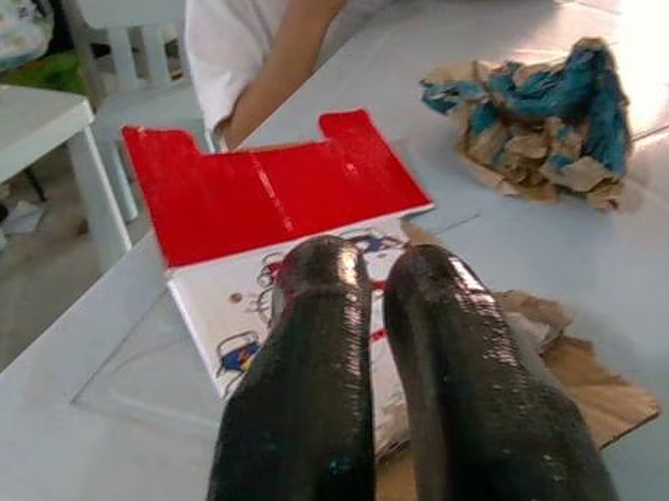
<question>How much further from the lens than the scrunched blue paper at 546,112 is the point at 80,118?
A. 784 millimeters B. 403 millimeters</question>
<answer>A</answer>
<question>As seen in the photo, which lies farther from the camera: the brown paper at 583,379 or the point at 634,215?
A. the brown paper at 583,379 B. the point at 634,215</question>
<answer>B</answer>
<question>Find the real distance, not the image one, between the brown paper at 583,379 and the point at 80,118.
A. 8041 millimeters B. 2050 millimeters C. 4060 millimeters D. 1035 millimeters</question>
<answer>D</answer>
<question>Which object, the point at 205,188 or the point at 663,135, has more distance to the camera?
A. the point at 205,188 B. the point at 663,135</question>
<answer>B</answer>
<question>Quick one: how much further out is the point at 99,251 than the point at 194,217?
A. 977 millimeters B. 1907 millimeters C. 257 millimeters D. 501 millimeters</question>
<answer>A</answer>
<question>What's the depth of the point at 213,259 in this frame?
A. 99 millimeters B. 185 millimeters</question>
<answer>B</answer>
